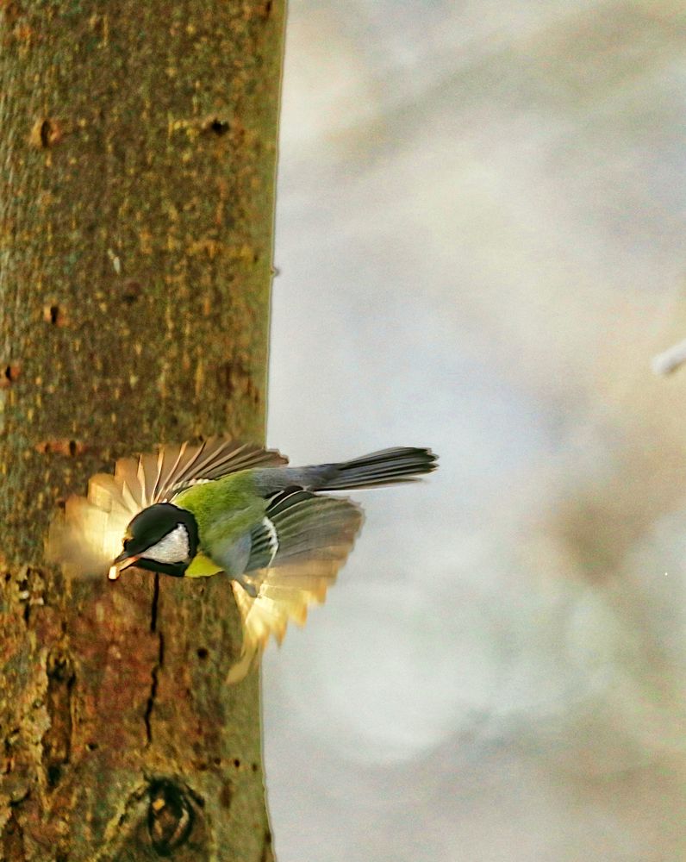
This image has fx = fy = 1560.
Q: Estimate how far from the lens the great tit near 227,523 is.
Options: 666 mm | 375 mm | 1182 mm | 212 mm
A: 666 mm
